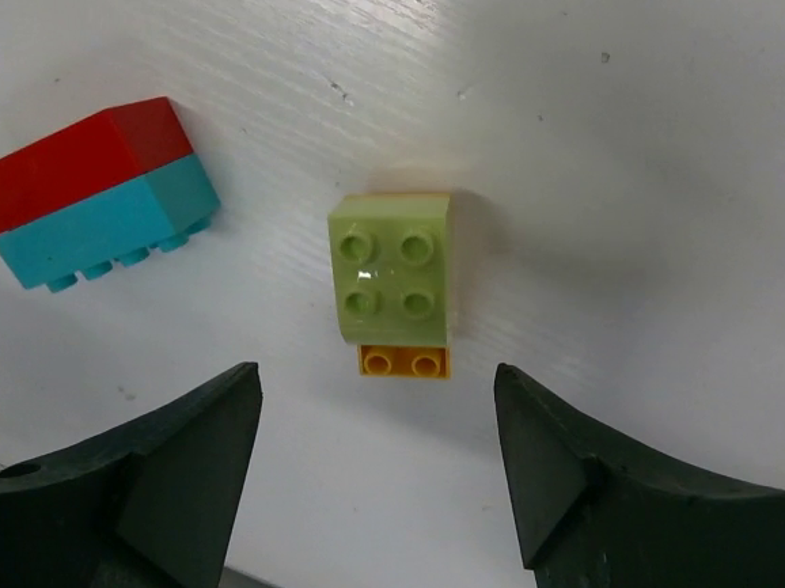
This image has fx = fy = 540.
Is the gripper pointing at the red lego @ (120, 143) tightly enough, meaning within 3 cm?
No

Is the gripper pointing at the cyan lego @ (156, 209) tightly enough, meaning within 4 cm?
No

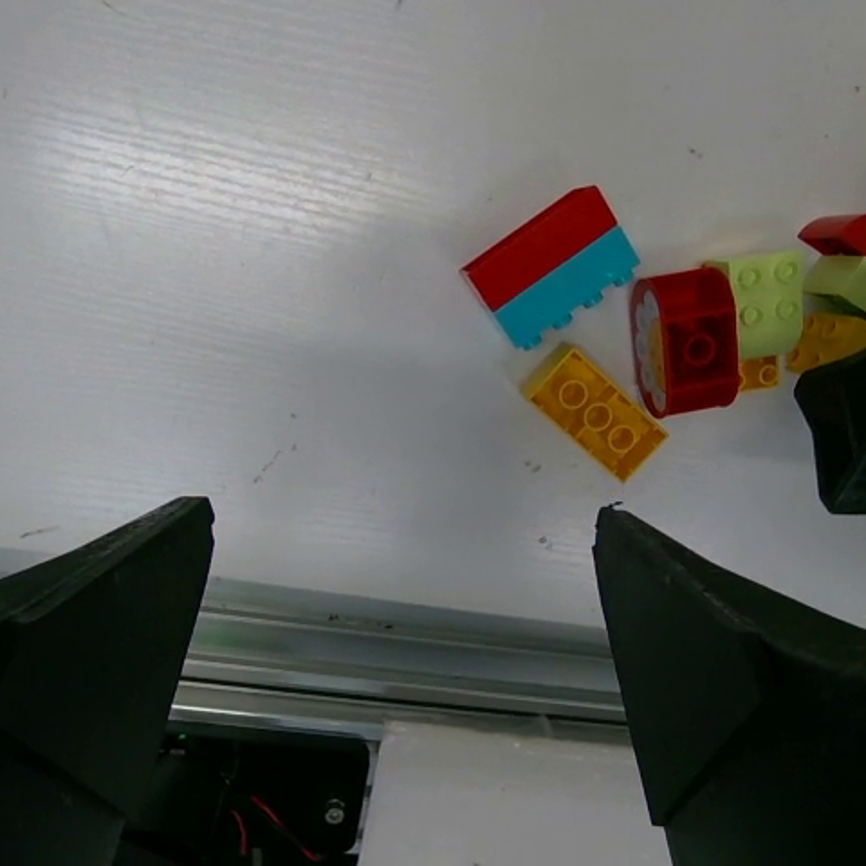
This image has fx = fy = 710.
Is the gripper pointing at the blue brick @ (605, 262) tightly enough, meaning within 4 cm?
No

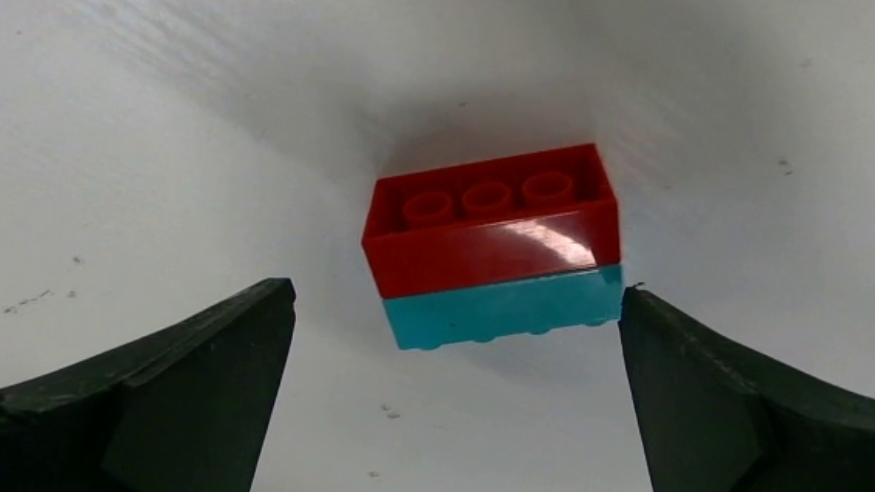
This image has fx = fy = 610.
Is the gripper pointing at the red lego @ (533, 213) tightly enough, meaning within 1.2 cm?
No

